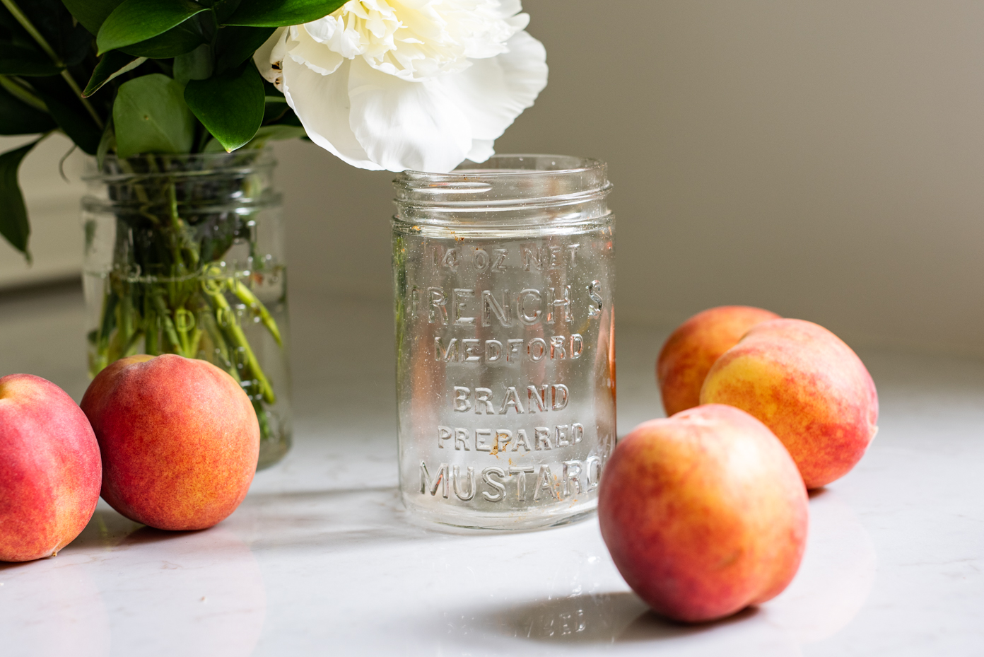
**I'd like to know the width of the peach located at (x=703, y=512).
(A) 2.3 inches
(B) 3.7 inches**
(A)

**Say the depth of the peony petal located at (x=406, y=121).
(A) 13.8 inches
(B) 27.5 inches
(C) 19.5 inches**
(C)

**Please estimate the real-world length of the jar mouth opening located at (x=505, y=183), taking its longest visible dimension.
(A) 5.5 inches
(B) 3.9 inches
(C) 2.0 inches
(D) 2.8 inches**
(D)

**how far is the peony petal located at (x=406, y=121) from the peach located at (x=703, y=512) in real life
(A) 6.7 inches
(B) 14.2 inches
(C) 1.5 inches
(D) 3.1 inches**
(A)

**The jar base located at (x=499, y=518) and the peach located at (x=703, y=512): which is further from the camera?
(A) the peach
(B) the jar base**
(B)

